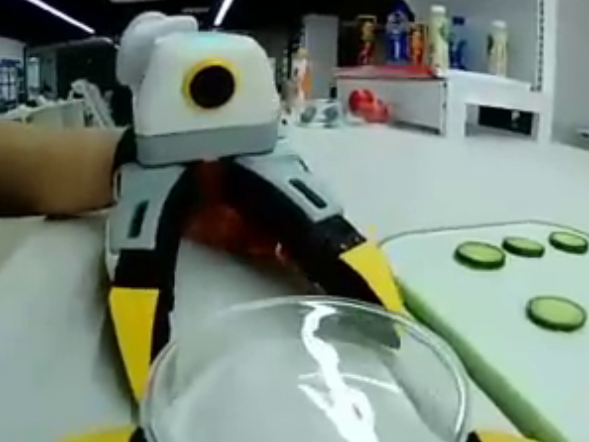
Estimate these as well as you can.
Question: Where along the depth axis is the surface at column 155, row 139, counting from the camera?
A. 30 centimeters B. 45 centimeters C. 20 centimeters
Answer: C. 20 centimeters

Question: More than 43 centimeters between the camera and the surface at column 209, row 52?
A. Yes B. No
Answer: B. No

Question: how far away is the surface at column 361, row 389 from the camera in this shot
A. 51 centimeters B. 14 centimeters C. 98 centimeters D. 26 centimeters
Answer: B. 14 centimeters

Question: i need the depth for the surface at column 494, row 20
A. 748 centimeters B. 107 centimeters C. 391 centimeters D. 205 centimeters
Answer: B. 107 centimeters

